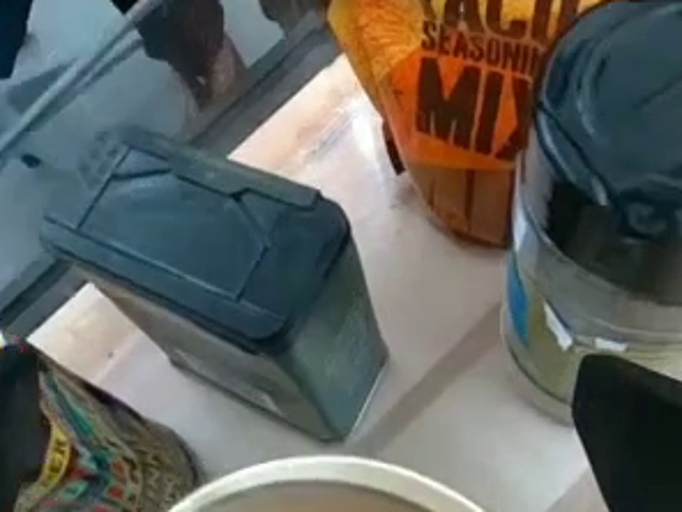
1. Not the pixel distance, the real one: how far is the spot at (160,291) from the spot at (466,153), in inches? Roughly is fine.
3 in.
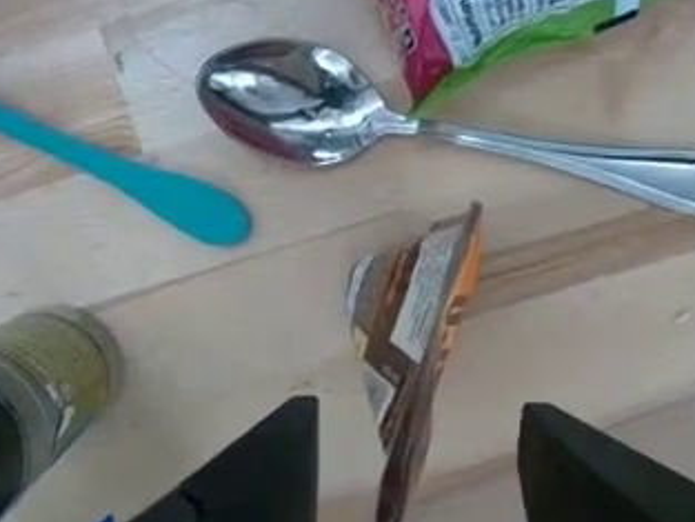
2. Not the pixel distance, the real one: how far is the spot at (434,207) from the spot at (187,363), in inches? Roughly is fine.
4 in.
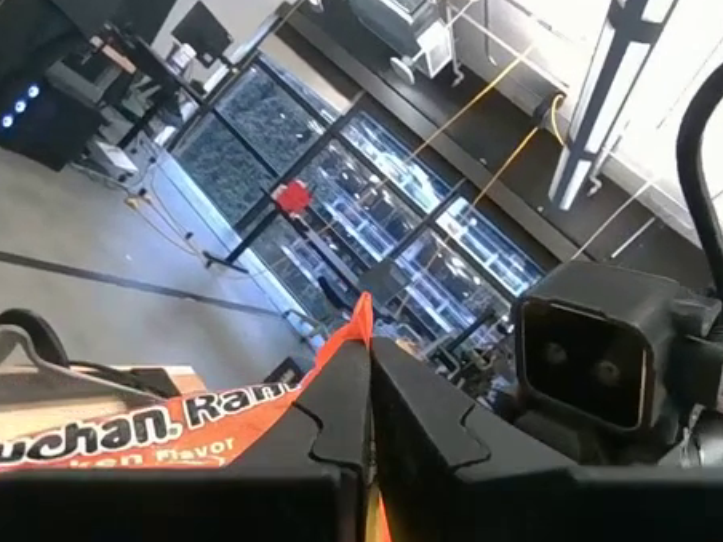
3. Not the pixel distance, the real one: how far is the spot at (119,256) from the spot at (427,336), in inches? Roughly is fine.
98 in.
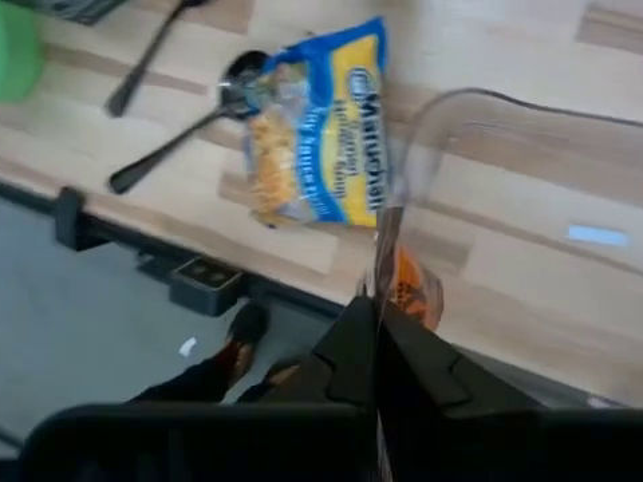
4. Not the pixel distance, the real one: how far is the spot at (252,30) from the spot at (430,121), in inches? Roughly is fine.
6 in.
